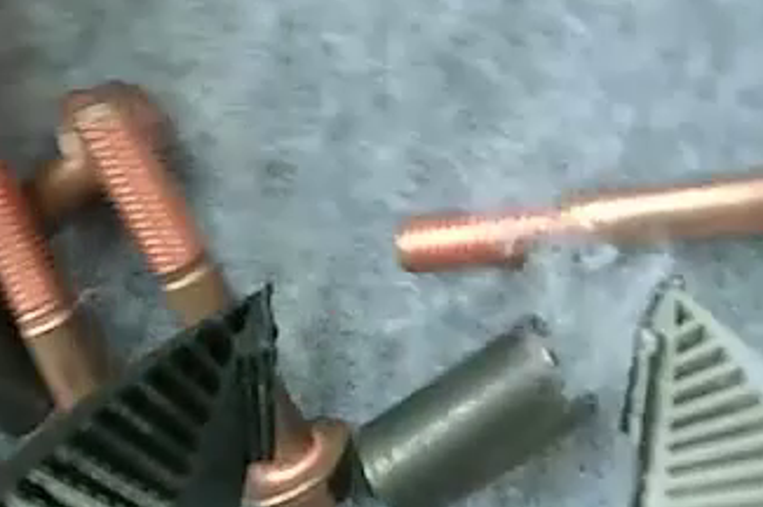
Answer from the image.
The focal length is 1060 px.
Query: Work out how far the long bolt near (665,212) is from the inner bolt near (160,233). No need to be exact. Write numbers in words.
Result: eight centimetres
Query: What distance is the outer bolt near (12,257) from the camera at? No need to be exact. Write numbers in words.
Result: seventeen centimetres
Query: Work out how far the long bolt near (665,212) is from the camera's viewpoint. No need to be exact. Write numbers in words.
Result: sixteen centimetres
